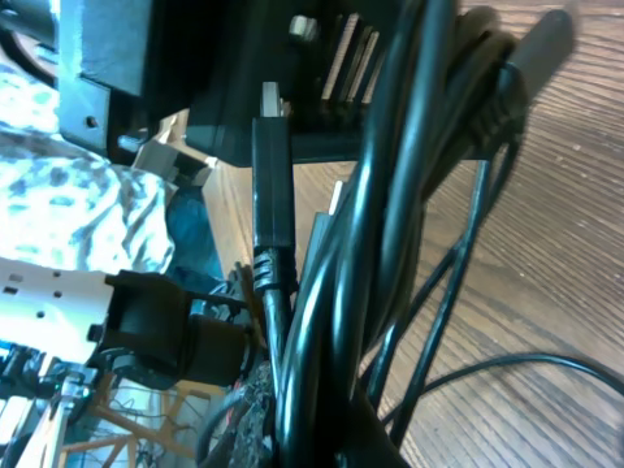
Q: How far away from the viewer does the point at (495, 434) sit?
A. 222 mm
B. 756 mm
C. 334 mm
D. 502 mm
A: A
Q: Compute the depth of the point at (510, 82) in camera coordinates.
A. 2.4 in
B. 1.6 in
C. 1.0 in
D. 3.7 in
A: D
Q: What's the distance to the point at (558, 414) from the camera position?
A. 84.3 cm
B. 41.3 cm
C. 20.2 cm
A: C
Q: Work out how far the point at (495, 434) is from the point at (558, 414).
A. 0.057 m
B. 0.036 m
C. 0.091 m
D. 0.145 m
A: B
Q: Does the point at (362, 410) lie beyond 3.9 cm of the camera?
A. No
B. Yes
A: B
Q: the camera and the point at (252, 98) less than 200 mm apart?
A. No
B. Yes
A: B
